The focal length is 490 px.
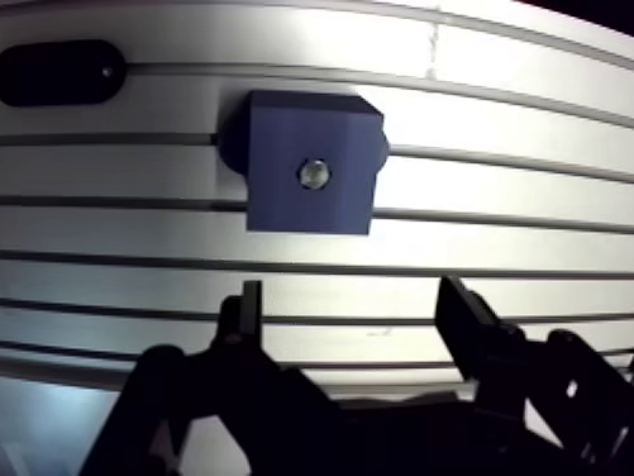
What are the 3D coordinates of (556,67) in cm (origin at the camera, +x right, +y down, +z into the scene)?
(18.8, -13.0, 32.8)

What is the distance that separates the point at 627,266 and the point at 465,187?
0.218m

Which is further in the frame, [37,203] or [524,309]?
[524,309]

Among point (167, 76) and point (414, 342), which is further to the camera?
point (414, 342)

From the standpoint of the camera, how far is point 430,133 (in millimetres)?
342

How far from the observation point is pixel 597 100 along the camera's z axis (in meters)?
0.341

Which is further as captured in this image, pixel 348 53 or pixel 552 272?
pixel 552 272

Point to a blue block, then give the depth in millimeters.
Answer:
(311, 162), 268 millimeters

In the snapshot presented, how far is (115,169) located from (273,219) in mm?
135

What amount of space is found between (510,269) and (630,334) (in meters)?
0.215

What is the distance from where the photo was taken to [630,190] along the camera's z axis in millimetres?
381

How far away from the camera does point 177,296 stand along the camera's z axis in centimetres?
38.1

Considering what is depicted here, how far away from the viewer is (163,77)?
30.6 cm

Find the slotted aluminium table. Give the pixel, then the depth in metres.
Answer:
(518,177), 0.364 metres

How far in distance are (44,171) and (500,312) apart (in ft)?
1.326

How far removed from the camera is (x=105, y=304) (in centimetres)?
37.8

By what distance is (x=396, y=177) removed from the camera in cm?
35.5

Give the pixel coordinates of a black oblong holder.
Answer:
[60,72]

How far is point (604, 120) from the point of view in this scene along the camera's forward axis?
13.94 inches

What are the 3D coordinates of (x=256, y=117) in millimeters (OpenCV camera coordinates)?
(-32, -65, 255)
